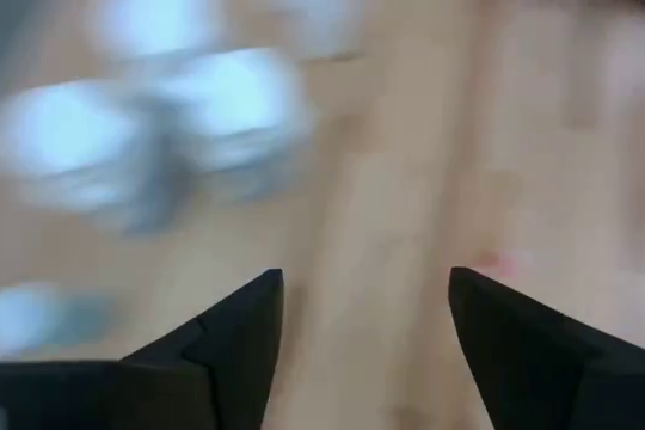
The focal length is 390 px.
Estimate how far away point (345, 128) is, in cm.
41.5
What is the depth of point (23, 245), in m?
0.357
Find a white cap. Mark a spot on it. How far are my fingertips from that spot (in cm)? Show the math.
Where the fingertips would meet: at (366, 287), depth ≈ 11.0 cm
White cap: at (140, 28), depth ≈ 42.4 cm
Forward = object depth − fingertip depth = 42.4 − 11.0 = 31.4 cm
Right of the fingertips ≈ -22.1 cm
Down from the fingertips ≈ -23.1 cm
Distance = √(forward² + right² + down²) = √(31.4² + (-22.1)² + (-23.1)²) = 44.8 cm
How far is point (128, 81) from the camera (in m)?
0.407
